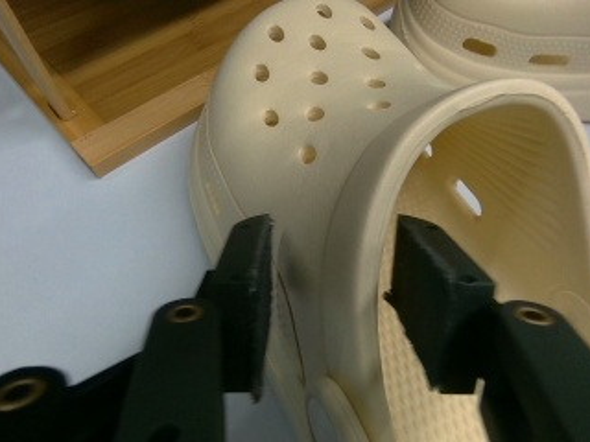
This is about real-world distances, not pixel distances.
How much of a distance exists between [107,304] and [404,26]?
0.207 metres

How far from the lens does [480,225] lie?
0.569 feet

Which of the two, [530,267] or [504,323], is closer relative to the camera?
[504,323]

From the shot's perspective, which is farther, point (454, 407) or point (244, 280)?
point (454, 407)

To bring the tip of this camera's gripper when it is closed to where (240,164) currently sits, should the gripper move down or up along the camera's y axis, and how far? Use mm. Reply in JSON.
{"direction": "up", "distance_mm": 26}

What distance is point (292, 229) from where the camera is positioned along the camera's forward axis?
0.362 ft

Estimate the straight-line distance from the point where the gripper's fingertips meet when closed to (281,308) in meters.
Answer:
0.025

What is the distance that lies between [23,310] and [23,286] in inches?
0.42

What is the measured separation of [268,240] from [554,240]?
0.361 ft

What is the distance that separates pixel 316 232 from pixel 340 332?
0.026 metres

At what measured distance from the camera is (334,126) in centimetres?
12.2

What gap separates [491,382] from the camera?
0.069 m

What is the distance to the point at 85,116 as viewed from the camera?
20.6 cm

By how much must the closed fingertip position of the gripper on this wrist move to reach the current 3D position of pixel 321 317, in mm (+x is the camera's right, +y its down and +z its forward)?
(-5, 16, -18)

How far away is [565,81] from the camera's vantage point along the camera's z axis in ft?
0.705

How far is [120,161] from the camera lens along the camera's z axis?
199 mm

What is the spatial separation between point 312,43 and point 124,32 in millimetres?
151

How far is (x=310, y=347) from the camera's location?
10.2cm

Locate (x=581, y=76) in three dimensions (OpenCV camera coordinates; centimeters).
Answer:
(15.5, -7.8, 21.2)

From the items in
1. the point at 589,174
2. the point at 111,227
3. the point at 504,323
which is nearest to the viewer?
the point at 504,323

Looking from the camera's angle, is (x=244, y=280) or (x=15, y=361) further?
(x=15, y=361)

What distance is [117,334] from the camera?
158mm

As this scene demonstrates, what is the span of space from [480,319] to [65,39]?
0.902ft

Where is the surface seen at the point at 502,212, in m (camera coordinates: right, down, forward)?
(0.085, -0.003, 0.163)

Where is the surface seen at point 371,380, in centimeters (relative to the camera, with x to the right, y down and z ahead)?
(1.6, 3.3, 8.3)

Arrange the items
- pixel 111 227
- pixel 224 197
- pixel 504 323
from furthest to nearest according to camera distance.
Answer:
pixel 111 227, pixel 224 197, pixel 504 323

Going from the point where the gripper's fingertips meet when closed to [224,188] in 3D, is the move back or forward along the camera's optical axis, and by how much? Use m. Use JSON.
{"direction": "forward", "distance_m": 0.033}
